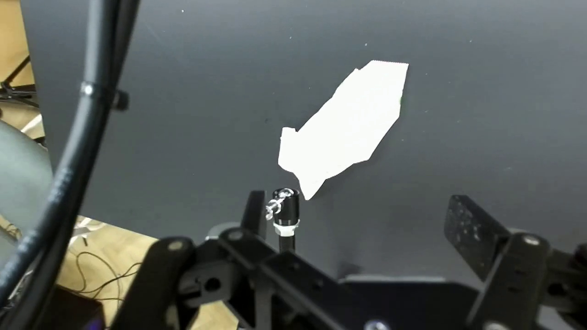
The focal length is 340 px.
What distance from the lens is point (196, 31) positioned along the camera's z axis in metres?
0.584

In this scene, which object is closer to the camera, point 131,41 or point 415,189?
point 415,189

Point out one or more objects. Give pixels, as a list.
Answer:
- looping cable (69, 170)
- shiny knob (274, 207)

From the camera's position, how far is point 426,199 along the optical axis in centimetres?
56.8

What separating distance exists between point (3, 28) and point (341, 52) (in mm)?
1501

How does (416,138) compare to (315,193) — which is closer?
(416,138)

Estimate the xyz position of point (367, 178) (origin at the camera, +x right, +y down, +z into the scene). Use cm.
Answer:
(12.5, 2.2, 58.6)

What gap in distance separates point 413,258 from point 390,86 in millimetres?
314

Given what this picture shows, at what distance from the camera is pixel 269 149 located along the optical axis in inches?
24.50

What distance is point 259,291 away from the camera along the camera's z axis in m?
0.095

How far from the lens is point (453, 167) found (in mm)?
537

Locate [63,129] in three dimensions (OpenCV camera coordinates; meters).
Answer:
(-0.521, -0.083, 0.757)

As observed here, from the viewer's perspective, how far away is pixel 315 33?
528mm

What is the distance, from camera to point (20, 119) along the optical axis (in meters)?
1.813

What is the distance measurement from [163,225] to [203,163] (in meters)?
0.209

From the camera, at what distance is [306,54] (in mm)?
543

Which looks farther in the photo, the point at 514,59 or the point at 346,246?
the point at 346,246

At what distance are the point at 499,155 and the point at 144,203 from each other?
709 mm
